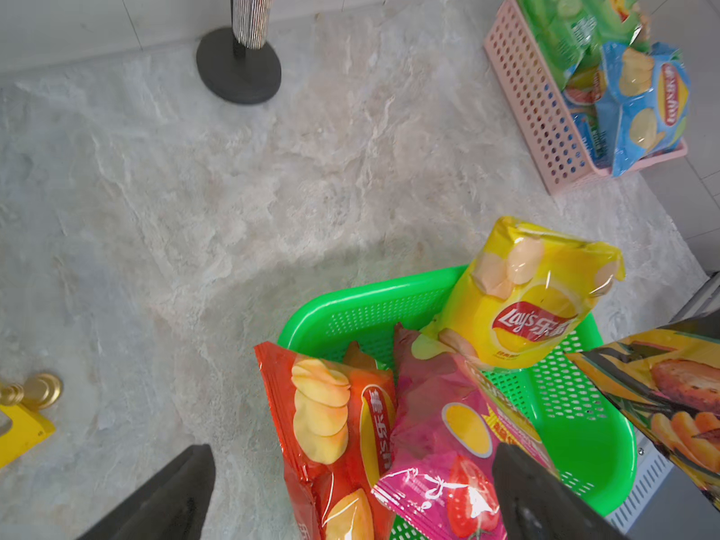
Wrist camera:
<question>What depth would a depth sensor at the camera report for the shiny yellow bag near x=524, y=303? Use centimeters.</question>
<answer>28.5cm</answer>
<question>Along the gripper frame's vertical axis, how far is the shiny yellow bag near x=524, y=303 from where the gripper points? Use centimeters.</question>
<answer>5.7cm down</answer>
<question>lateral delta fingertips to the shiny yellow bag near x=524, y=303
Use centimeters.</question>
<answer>16.0cm right</answer>
